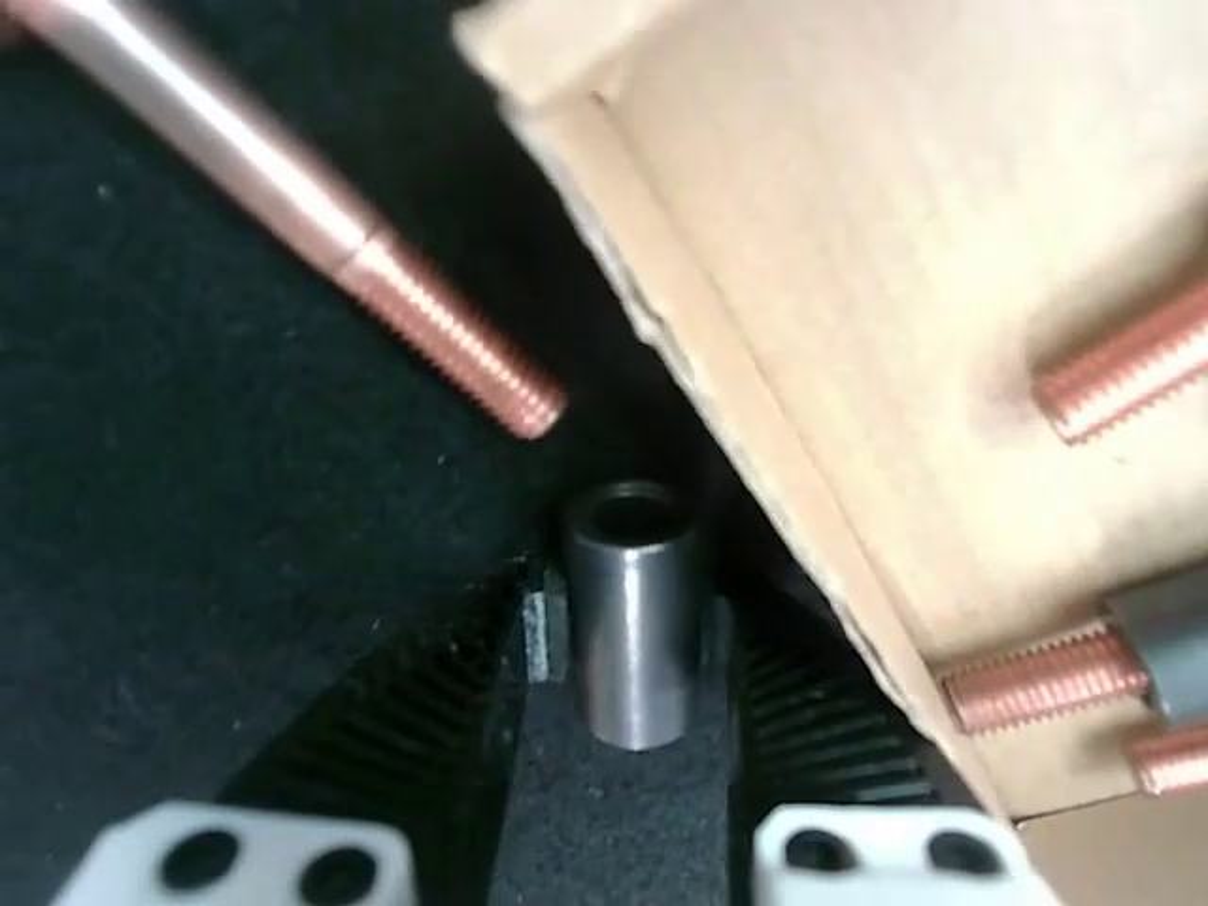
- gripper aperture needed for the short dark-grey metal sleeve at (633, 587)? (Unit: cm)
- 1.8 centimeters.
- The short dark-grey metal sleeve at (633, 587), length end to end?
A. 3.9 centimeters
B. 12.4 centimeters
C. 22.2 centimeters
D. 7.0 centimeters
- A. 3.9 centimeters
